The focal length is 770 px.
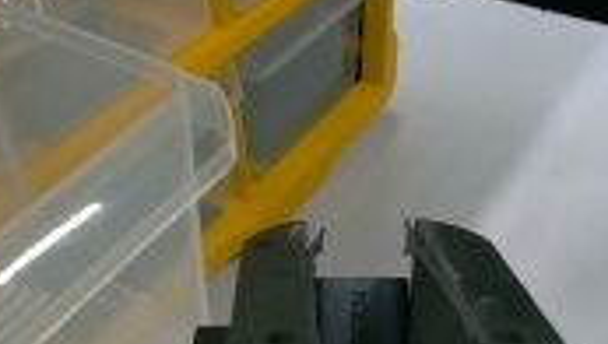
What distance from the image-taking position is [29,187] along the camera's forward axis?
205 mm

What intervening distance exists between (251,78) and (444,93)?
0.186 metres

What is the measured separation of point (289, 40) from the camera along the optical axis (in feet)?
1.142

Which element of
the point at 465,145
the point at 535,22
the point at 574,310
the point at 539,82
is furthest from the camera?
the point at 535,22

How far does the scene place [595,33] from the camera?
0.524 meters

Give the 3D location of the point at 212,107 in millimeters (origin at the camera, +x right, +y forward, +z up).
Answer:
(-17, 146, 12)

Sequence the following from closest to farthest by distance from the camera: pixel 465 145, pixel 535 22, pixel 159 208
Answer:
pixel 159 208 → pixel 465 145 → pixel 535 22

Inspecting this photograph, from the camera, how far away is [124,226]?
129 mm

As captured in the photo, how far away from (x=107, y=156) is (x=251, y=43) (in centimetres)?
20.3

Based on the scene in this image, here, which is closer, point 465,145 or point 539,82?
point 465,145

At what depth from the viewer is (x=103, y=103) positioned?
0.168m

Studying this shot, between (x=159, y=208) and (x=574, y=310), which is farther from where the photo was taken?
(x=574, y=310)

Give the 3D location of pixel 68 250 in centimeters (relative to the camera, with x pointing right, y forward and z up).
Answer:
(-3.7, 12.0, -1.3)

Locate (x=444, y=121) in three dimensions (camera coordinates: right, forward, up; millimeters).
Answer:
(83, 458, 30)

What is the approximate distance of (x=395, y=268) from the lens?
1.217ft

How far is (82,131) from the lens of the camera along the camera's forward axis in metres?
0.179

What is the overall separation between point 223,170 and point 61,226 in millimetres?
36

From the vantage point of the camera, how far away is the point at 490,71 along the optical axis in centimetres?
49.6

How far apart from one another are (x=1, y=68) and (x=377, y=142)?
288 millimetres

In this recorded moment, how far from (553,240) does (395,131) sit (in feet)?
0.379

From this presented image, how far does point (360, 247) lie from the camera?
383 mm

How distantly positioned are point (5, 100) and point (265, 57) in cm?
16.2
